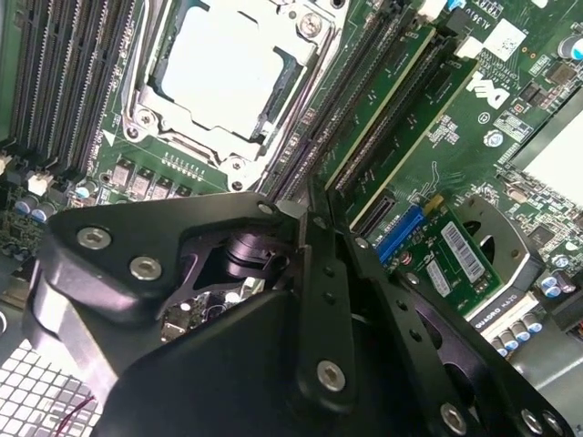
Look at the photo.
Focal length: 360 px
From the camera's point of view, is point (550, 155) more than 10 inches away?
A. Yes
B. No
B. No

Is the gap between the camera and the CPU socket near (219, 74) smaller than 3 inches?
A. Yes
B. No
B. No

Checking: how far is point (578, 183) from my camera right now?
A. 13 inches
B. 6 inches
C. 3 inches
B. 6 inches

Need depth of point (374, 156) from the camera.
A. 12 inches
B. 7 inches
B. 7 inches

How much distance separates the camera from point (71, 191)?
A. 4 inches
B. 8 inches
B. 8 inches

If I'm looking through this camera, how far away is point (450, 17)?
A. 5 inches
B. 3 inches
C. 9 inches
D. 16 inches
A. 5 inches

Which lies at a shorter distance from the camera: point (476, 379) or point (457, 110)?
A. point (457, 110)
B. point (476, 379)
B. point (476, 379)

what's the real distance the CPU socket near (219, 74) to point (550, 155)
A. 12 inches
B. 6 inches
B. 6 inches

